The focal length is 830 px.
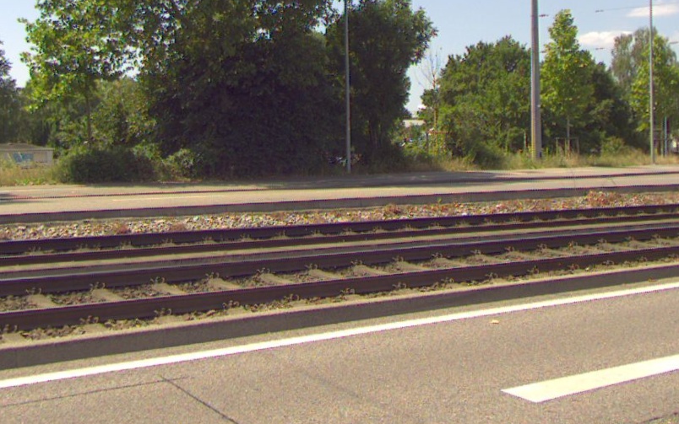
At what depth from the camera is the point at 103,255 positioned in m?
9.14

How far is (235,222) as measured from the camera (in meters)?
12.9

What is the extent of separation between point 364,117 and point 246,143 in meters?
7.07

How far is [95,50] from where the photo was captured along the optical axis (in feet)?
86.4

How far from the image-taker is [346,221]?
1425 cm

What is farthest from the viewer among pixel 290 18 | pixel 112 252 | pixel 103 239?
pixel 290 18

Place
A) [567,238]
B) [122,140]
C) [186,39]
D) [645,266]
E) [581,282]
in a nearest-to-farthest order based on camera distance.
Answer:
[581,282], [645,266], [567,238], [186,39], [122,140]

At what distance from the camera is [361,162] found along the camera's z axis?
3512cm

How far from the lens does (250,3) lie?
1162 inches

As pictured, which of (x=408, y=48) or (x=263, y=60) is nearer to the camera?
(x=263, y=60)

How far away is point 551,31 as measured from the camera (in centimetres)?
4729

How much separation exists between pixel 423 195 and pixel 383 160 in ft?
60.2

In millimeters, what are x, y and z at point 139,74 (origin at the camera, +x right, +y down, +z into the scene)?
(-8100, -5325, 32667)

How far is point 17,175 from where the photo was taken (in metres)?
24.7

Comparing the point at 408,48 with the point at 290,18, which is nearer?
the point at 290,18

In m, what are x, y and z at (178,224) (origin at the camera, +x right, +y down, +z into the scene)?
(-2.58, 0.20, 13.18)

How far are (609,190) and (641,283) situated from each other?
42.6 feet

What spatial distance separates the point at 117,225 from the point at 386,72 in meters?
24.1

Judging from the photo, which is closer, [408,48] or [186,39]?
[186,39]

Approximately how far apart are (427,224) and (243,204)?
10.8 ft

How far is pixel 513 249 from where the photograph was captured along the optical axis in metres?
11.6

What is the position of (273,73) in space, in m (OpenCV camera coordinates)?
(-2.46, -4.91, 30.36)

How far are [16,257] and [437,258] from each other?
201 inches
